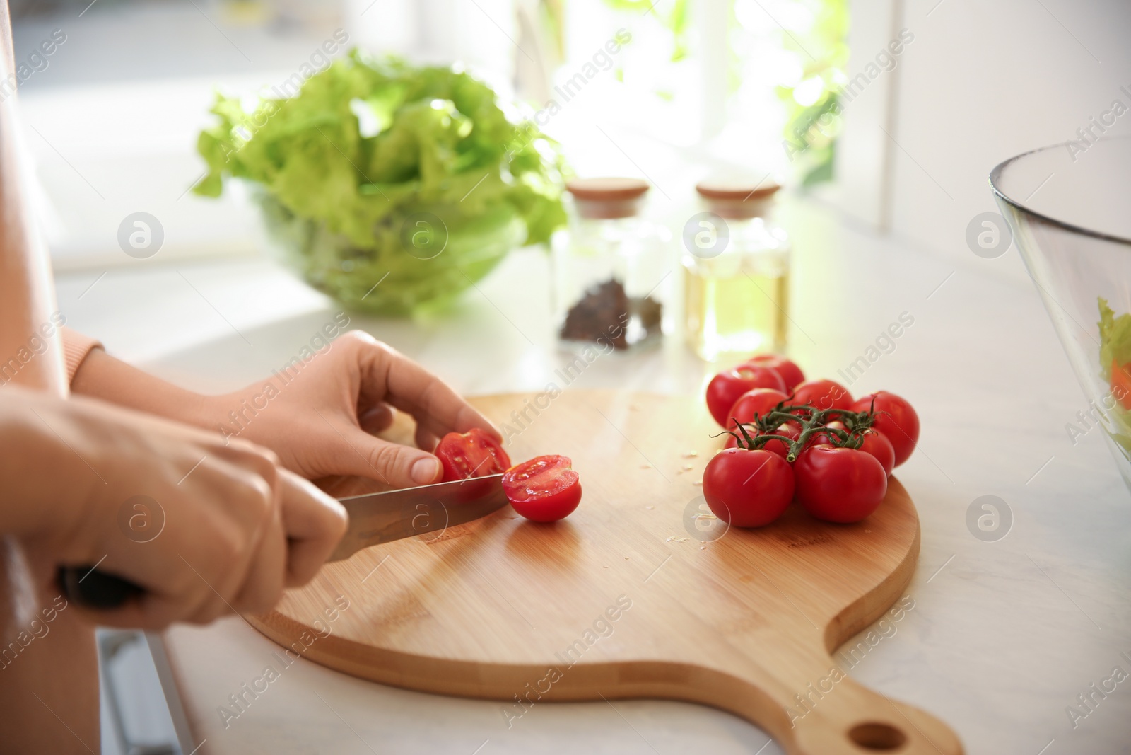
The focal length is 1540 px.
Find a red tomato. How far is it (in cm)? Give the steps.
Pixel: (748, 487)
Opposite edges: (704, 482), (792, 490)
Span in the image = √((792 - 704)² + (490 - 482)²) = 88 px
True span ≈ 4.5 cm
Distance from the camera = focal length · true span / span in the image = 1540 · 4.5 / 88 = 78.8 cm
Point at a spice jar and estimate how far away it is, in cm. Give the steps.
Pixel: (734, 272)
Opposite edges: (734, 183), (734, 356)
Span in the image = 356 - 183 = 173 px
True span ≈ 11.6 cm
Distance from the camera = focal length · true span / span in the image = 1540 · 11.6 / 173 = 103.3 cm
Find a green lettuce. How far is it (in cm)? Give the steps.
Pixel: (387, 169)
Opposite edges: (197, 145), (560, 189)
Span in the image = √((560 - 197)² + (189 - 145)²) = 366 px
True span ≈ 25.0 cm
Distance from the camera = focal length · true span / span in the image = 1540 · 25.0 / 366 = 105.2 cm
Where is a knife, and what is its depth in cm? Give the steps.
Pixel: (359, 536)
Opposite edges: (63, 594), (501, 492)
Span in the image = √((501 - 63)² + (594 - 492)²) = 450 px
True span ≈ 22.5 cm
Distance from the camera = focal length · true span / span in the image = 1540 · 22.5 / 450 = 77.0 cm
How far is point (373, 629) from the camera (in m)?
0.728
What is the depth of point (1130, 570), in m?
0.777
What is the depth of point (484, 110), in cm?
106.9
